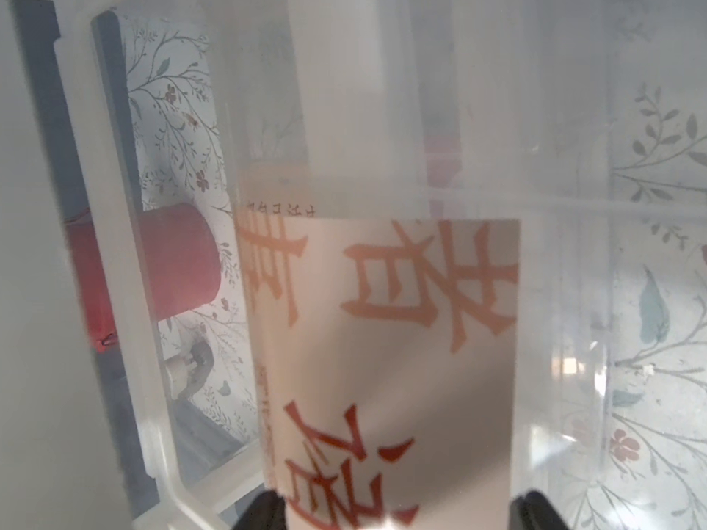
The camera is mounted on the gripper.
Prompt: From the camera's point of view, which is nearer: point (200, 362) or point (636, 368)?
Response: Point (636, 368).

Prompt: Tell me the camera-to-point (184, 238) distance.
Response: Around 44.5 centimetres.

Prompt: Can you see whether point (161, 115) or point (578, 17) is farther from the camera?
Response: Point (161, 115).

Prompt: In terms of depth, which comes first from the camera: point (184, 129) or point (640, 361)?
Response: Point (640, 361).

